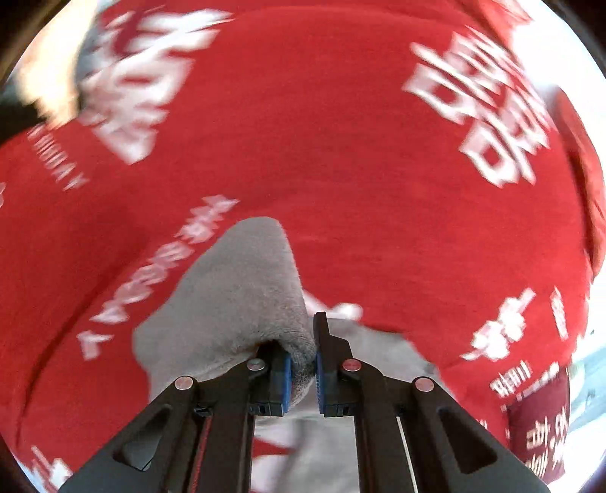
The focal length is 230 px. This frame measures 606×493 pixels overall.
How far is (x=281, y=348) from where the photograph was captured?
88mm

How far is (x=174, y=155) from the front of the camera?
11.35 inches

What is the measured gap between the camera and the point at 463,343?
1.212 feet

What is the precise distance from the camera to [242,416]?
0.051 metres

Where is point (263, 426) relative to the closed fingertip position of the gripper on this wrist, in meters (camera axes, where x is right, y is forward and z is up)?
(-0.041, 0.063, -0.139)

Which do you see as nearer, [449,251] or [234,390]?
[234,390]

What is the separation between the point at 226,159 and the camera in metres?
0.284

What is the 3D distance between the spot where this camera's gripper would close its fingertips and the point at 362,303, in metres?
0.237

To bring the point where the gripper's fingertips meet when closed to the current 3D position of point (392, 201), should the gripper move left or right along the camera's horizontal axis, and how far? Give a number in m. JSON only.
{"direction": "right", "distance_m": 0.113}

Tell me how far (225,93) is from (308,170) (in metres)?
0.157

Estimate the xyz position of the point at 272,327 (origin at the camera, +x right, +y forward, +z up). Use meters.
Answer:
(-0.012, 0.089, -0.028)

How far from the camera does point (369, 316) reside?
35.4cm

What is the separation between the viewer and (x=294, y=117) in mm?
248

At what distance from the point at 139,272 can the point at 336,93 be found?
0.319m

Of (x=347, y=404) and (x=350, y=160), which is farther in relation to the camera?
(x=350, y=160)

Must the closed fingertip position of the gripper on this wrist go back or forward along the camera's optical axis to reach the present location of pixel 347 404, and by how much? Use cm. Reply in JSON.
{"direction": "back", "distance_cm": 6.9}

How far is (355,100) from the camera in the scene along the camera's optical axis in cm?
22.8

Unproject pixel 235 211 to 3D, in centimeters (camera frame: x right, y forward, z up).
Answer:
(-9.3, 31.1, 6.2)

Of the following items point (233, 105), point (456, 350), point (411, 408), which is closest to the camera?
point (411, 408)

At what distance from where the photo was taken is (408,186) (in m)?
0.265

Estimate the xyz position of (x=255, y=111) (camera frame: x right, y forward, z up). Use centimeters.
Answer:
(-6.1, 25.1, 18.3)

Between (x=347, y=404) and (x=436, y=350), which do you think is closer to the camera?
(x=347, y=404)

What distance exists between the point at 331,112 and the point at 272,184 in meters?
0.118

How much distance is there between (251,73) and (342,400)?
0.333m

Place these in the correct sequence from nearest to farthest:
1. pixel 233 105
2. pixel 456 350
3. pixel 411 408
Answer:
pixel 411 408
pixel 233 105
pixel 456 350

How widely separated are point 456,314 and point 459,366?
176 millimetres

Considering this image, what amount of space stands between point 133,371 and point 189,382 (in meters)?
0.183
